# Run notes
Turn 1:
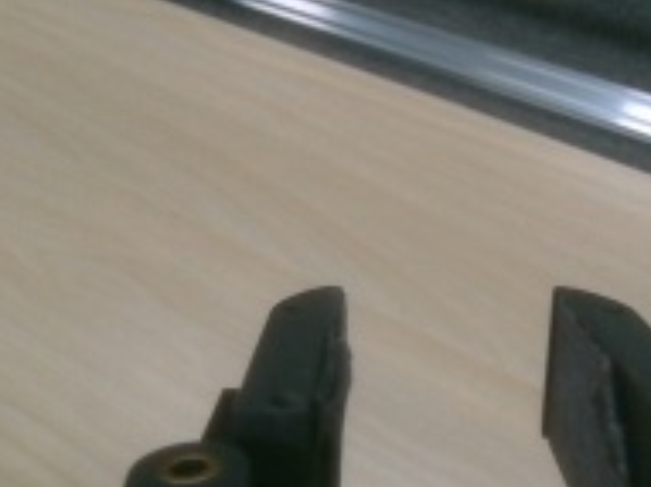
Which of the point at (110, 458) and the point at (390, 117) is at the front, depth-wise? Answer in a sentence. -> It's the point at (110, 458).
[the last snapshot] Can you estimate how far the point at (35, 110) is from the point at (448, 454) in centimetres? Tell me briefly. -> About 28.8 centimetres, straight-line.
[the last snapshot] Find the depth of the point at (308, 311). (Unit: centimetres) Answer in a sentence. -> It's 9.1 centimetres away.
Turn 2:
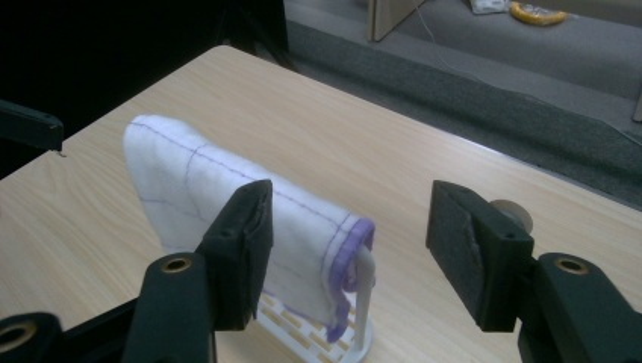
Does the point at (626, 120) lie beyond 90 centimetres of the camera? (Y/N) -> Y.
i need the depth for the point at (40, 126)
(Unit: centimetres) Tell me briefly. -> 21.6 centimetres or so.
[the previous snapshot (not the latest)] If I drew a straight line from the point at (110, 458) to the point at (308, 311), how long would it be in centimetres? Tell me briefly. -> Just about 23.6 centimetres.
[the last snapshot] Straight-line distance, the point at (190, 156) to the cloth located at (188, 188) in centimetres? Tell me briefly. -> ~1.7 centimetres
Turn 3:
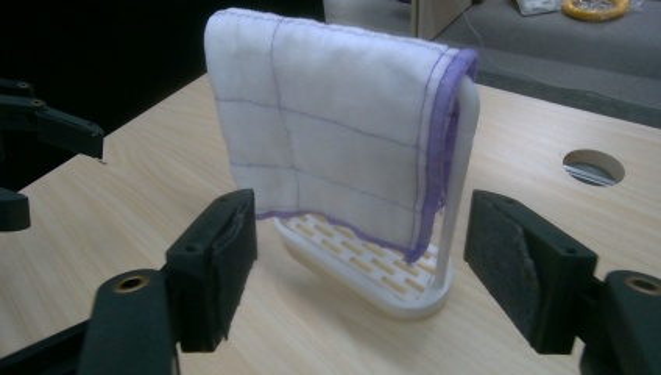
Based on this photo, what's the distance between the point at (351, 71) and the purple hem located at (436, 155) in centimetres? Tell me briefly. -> Close to 5.2 centimetres.
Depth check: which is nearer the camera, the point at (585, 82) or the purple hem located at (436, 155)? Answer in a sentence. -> The purple hem located at (436, 155) is closer.
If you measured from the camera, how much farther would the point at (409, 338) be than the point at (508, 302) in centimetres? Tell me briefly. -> Around 16.2 centimetres deeper.
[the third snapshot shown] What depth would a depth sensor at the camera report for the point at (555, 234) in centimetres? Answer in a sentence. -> It's roughly 7.4 centimetres from the lens.
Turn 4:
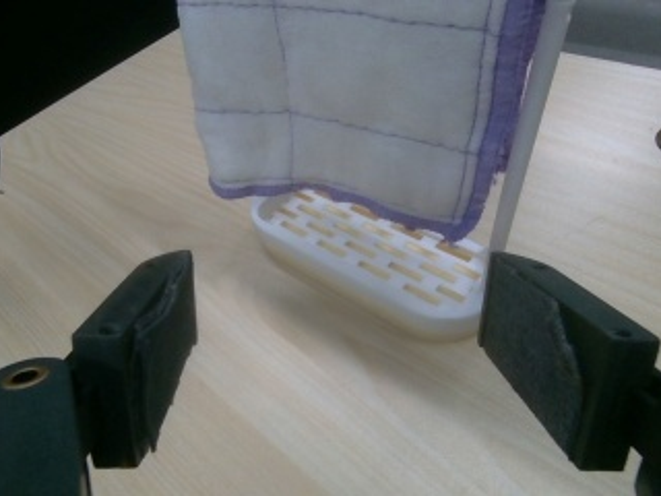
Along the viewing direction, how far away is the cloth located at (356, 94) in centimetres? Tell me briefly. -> About 17.5 centimetres from the camera.
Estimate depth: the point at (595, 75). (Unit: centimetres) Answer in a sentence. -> It's about 38.3 centimetres away.
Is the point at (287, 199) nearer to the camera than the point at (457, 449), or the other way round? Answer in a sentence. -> That would be the point at (457, 449).
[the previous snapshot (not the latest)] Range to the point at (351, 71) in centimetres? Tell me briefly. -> Looks like 14.7 centimetres.
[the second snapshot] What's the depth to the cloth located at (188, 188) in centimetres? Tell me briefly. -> 16.2 centimetres.
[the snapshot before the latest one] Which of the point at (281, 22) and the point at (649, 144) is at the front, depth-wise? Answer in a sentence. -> The point at (281, 22) is closest.
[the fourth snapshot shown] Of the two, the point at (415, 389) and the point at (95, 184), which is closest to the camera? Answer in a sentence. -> Pretty sure it's the point at (415, 389).
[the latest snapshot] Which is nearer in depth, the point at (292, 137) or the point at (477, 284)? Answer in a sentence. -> The point at (292, 137) is closest.
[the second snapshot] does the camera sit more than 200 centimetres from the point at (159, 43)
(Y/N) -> N.
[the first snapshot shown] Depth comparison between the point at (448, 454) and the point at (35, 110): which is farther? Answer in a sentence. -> The point at (35, 110) is further away.
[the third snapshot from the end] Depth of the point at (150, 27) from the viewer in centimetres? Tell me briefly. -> Depth: 111.0 centimetres.
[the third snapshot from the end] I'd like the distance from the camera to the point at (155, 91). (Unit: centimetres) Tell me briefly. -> Somewhere near 52.7 centimetres.
